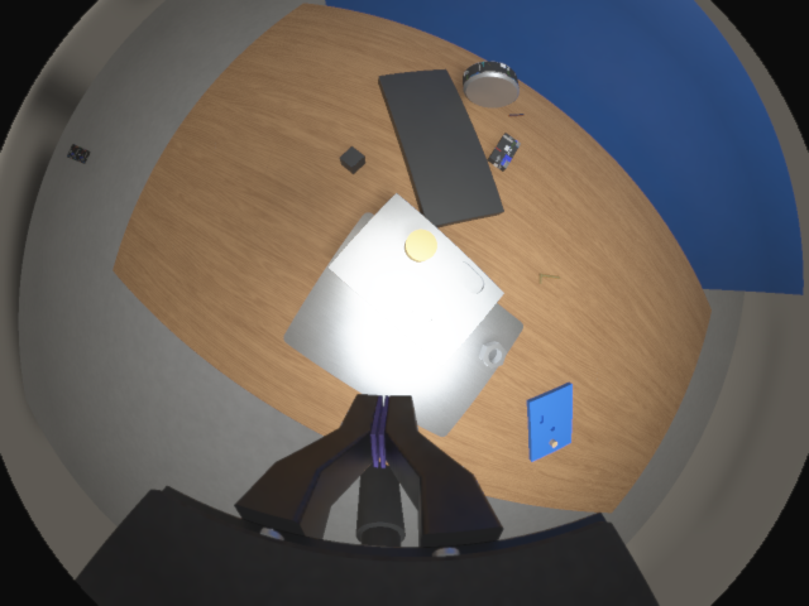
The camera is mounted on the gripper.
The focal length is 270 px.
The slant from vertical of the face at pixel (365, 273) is 90°.
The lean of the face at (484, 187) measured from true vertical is 90°.
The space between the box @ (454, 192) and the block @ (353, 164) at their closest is 52 millimetres.
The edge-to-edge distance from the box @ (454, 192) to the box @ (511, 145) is 11 millimetres.
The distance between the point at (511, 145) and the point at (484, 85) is 101 millimetres.
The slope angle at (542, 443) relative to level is 1°.
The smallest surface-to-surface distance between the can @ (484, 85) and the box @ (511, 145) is 49 millimetres.
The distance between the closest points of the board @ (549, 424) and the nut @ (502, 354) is 90 millimetres.
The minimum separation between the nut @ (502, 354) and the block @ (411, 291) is 47 millimetres.
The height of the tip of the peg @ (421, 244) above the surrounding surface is 21 millimetres.
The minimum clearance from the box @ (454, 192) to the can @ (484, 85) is 8 millimetres.
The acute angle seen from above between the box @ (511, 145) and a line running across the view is 58°.
